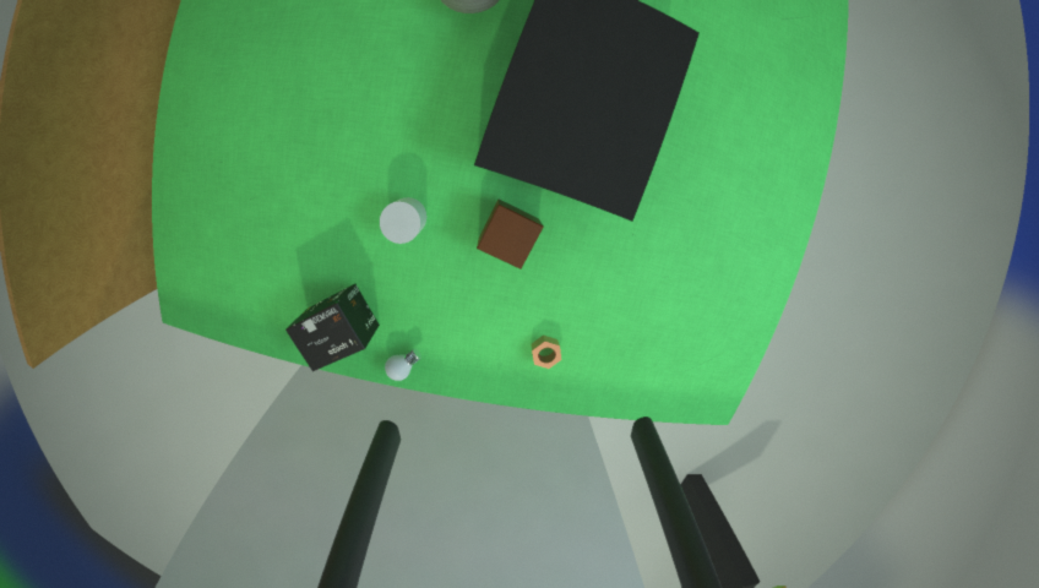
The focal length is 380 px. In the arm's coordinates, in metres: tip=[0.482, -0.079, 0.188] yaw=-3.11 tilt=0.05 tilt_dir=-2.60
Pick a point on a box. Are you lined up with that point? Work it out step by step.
Box: pixel (588, 99)
Where the gripper would land: (501, 251)
Gap right in the image: about 0.059 m
Gap up in the image: about 0.110 m
Image right, in the arm's axes = (cos(yaw), sin(yaw)) = (cos(-3.11), sin(-3.11)) = (-1.000, -0.032)
Image up, in the arm's axes = (-sin(yaw), cos(yaw)) = (0.032, -1.000)
Move = gap right * image right + gap up * image up = 0.059 * (-1.000, -0.032) + 0.110 * (0.032, -1.000) = (-0.055, -0.112) m
Goal = tip + move = (0.482, -0.079) + (-0.055, -0.112) = (0.427, -0.191) m
Distance to move = sqrt((-0.055)^2 + (-0.112)^2) = 0.125 m
Lined up (within 0.02 m)? 0.125 >= 0.02, so no
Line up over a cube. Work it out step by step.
Cube: pixel (510, 234)
Where the gripper would land: (501, 251)
Gap right in the image: about 0.007 m
Gap up in the image: about 0.013 m
Image right, in the arm's axes = (cos(yaw), sin(yaw)) = (cos(-3.11), sin(-3.11)) = (-1.000, -0.032)
Image up, in the arm's axes = (-sin(yaw), cos(yaw)) = (0.032, -1.000)
Move = gap right * image right + gap up * image up = 0.007 * (-1.000, -0.032) + 0.013 * (0.032, -1.000) = (-0.007, -0.013) m
Goal = tip + move = (0.482, -0.079) + (-0.007, -0.013) = (0.475, -0.092) m
Distance to move = sqrt((-0.007)^2 + (-0.013)^2) = 0.015 m
Lined up to begin with (within 0.02 m)? 0.015 < 0.02, so yes
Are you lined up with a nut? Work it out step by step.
Nut: pixel (545, 359)
Where the gripper would land: (501, 251)
Gap right in the image: about 0.040 m
Gap up in the image: about -0.113 m
Image right, in the arm's axes = (cos(yaw), sin(yaw)) = (cos(-3.11), sin(-3.11)) = (-1.000, -0.032)
Image up, in the arm's axes = (-sin(yaw), cos(yaw)) = (0.032, -1.000)
Move = gap right * image right + gap up * image up = 0.040 * (-1.000, -0.032) + (-0.113) * (0.032, -1.000) = (-0.044, 0.112) m
Goal = tip + move = (0.482, -0.079) + (-0.044, 0.112) = (0.438, 0.033) m
Distance to move = sqrt((-0.044)^2 + 0.112^2) = 0.120 m
Lined up (within 0.02 m)? 0.120 >= 0.02, so no
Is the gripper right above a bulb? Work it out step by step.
Bulb: pixel (401, 364)
Where the gripper would land: (501, 251)
Gap right in the image: about -0.093 m
Gap up in the image: about -0.108 m
Image right, in the arm's axes = (cos(yaw), sin(yaw)) = (cos(-3.11), sin(-3.11)) = (-1.000, -0.032)
Image up, in the arm's axes = (-sin(yaw), cos(yaw)) = (0.032, -1.000)
Move = gap right * image right + gap up * image up = -0.093 * (-1.000, -0.032) + (-0.108) * (0.032, -1.000) = (0.090, 0.111) m
Goal = tip + move = (0.482, -0.079) + (0.090, 0.111) = (0.572, 0.032) m
Distance to move = sqrt(0.090^2 + 0.111^2) = 0.143 m
Lined up (within 0.02 m)? 0.143 >= 0.02, so no
